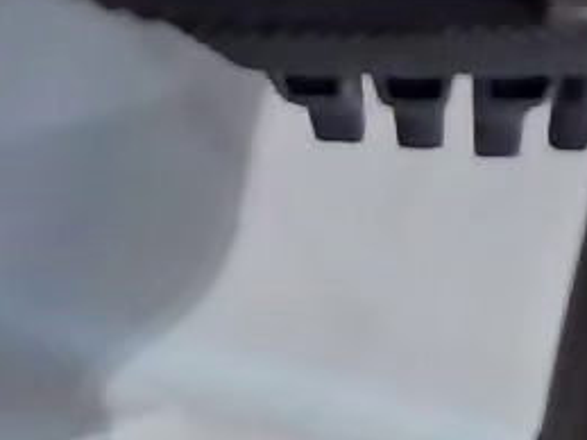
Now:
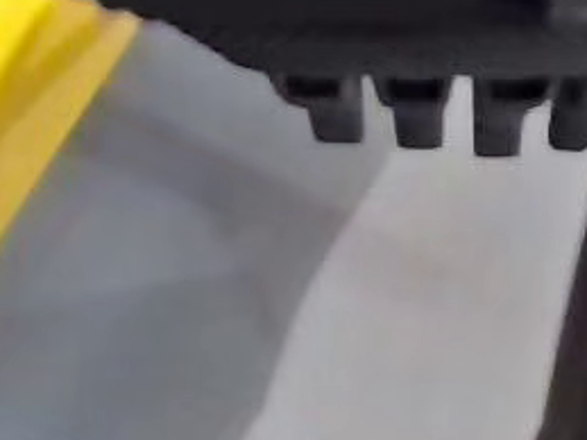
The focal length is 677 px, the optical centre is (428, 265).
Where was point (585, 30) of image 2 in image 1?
on the gripper
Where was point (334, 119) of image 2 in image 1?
on the gripper
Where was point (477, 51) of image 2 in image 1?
on the gripper
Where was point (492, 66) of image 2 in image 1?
on the gripper
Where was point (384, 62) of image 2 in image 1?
on the gripper
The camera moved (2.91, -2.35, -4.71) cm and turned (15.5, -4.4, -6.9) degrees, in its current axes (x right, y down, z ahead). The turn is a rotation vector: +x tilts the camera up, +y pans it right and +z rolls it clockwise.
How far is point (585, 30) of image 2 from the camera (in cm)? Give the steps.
Same point in image 1: it moves with the camera, so can't triangulate
Depth: about 5.8 cm
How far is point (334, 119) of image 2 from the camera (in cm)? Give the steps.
Same point in image 1: it moves with the camera, so can't triangulate
Depth: about 10.4 cm
